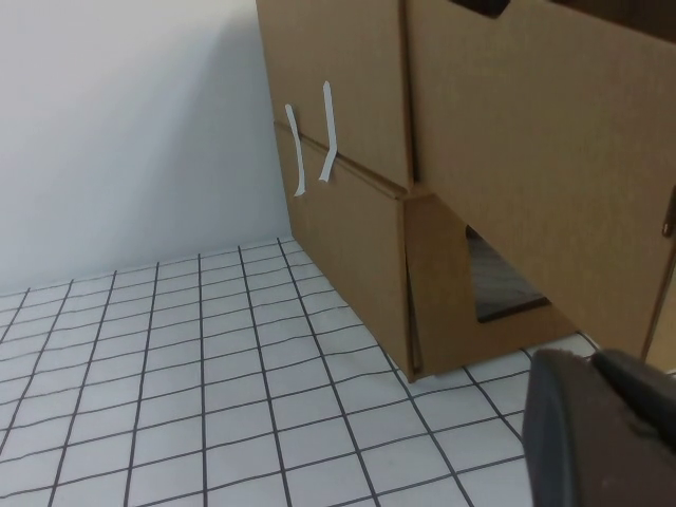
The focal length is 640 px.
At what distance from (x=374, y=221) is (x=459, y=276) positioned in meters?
0.071

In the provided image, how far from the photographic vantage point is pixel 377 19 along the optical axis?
1.236ft

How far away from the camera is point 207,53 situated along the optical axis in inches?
26.26

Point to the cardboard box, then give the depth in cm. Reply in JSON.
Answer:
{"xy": [528, 158], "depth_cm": 28.1}

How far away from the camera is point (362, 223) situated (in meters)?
0.481

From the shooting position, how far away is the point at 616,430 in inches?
3.42

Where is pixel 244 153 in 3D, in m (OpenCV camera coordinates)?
(-0.107, -0.118, 0.716)

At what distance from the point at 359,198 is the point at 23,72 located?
39.9 cm

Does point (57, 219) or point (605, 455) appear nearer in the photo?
point (605, 455)

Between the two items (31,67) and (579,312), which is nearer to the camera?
(579,312)

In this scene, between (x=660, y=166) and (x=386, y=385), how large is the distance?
28.1 centimetres

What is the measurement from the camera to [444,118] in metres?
0.346

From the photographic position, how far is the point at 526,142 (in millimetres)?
278

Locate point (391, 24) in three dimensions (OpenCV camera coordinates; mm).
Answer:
(29, -132, 364)

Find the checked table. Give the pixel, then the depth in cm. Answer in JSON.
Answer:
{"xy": [191, 360], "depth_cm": 53.6}

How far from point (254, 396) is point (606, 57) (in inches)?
13.34

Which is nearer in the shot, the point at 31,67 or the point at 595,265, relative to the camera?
the point at 595,265

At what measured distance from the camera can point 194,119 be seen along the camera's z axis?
2.271 feet

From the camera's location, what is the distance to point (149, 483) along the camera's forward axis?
1.322ft
